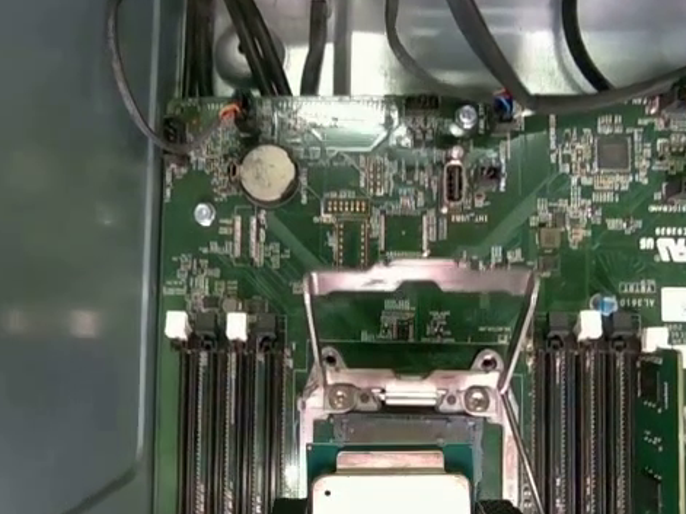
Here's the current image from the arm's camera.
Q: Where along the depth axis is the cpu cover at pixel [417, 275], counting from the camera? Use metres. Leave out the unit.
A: 0.200
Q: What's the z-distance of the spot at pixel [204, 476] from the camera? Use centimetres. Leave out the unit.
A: 20.0
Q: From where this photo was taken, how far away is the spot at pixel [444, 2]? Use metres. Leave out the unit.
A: 0.227
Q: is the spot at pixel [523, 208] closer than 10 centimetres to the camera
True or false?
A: false
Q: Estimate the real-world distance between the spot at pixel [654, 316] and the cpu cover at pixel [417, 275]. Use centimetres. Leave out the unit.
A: 8.4
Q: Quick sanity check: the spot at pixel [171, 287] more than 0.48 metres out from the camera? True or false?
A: false
